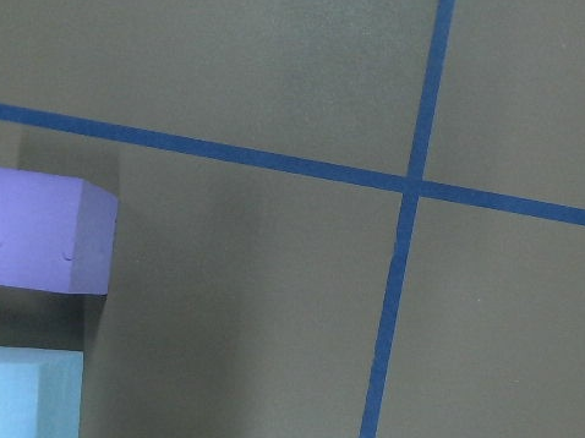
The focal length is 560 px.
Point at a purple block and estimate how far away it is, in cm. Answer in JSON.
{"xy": [36, 230], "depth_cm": 29.0}
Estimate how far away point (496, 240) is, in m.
0.355
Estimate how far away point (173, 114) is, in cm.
35.2
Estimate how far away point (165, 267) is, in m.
0.351
